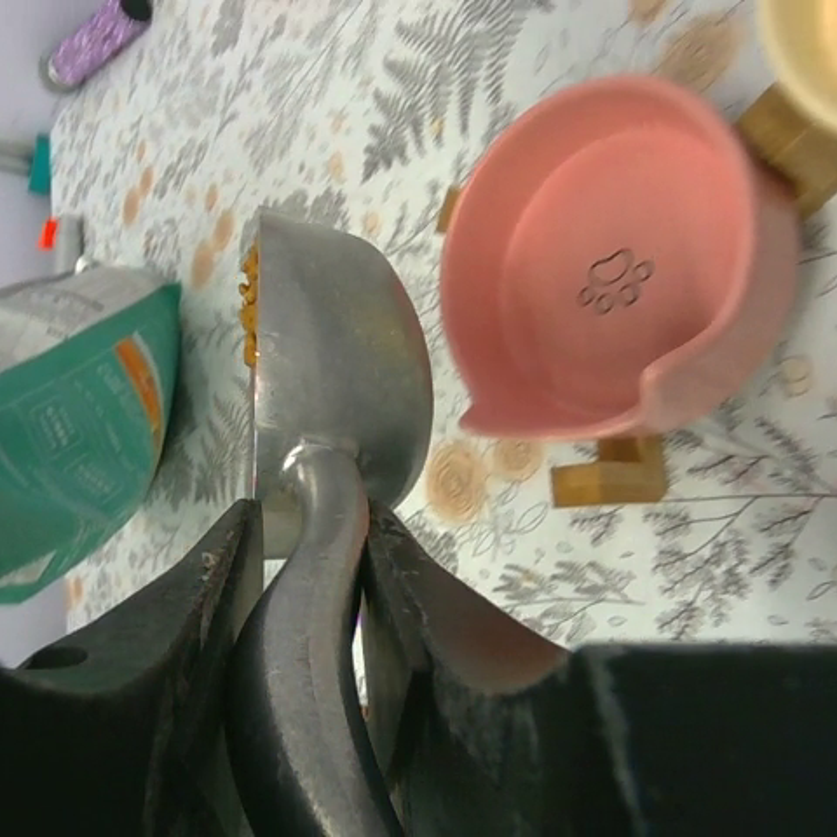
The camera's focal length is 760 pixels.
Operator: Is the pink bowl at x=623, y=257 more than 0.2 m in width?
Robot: no
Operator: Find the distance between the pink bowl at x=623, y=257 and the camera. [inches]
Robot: 11.0 in
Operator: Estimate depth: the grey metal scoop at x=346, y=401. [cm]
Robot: 15.0 cm
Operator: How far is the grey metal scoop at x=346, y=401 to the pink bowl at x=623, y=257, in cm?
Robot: 17.9 cm
